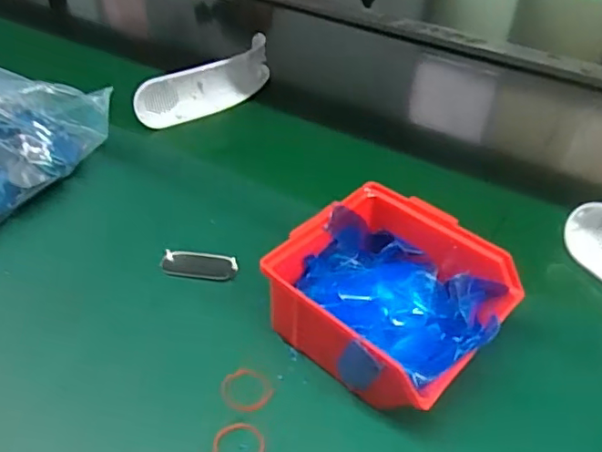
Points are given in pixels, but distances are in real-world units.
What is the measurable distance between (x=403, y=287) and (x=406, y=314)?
2.0 cm

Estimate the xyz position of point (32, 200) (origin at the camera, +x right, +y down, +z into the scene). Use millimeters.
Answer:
(-231, -22, 501)

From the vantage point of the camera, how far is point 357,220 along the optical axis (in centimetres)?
42.7

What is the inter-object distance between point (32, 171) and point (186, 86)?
18.9cm

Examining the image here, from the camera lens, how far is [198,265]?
0.456 meters

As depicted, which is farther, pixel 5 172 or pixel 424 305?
pixel 5 172

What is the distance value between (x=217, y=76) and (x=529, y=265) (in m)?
0.378

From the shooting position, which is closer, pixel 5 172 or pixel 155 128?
pixel 5 172

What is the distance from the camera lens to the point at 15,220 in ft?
1.587

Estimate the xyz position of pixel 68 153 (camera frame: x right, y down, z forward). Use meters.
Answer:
(-0.211, -0.066, 0.530)

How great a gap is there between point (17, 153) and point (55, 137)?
3.6 cm

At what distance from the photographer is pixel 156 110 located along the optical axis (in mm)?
606

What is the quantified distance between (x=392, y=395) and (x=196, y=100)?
411mm

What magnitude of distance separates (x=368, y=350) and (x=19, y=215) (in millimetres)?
328

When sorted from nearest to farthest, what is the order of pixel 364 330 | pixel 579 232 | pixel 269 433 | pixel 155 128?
1. pixel 269 433
2. pixel 364 330
3. pixel 579 232
4. pixel 155 128

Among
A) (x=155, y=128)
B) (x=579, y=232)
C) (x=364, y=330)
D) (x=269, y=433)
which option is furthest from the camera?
(x=155, y=128)

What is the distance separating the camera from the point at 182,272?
449 mm

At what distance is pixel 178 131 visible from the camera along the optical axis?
2.023 ft

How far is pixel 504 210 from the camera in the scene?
54.1 cm

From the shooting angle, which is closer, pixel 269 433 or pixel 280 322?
pixel 269 433

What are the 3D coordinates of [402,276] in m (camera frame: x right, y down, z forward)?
(0.071, 0.036, 0.410)

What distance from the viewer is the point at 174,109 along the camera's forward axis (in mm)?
617

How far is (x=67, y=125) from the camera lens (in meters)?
0.527
